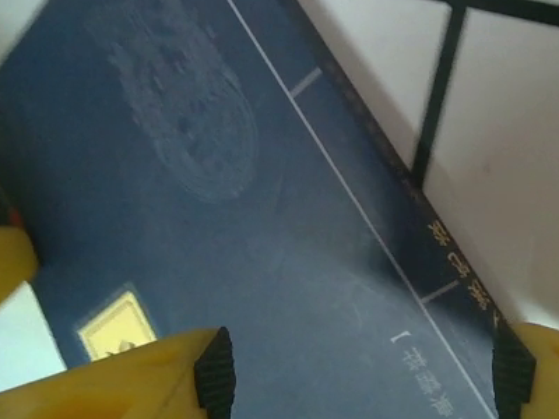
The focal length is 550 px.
In the end effector frame, the vertical misalignment between the approach axis and the book cover at pixel (x=227, y=204) is 0.002 m up.
Projected onto the approach axis, the distance from the fingertips to the book cover at pixel (x=227, y=204) comes to 0.044 m.
Seen from the wrist camera, the book cover at pixel (x=227, y=204) is offset from the fingertips by 0.032 m to the left.
